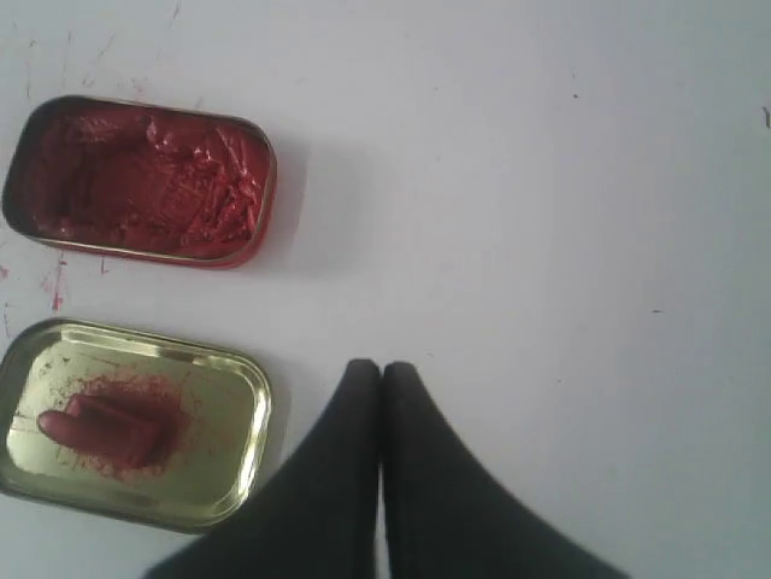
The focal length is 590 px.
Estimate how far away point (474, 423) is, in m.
0.30
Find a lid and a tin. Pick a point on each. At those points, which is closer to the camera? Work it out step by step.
Lid: pixel (230, 463), depth ≈ 29.0 cm
Tin: pixel (146, 181), depth ≈ 32.5 cm
Depths: 29.0 < 32.5
Closer: lid
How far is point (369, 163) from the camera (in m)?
0.34
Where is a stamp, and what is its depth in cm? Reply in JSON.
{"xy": [103, 427], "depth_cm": 29.0}
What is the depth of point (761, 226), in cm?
33.5
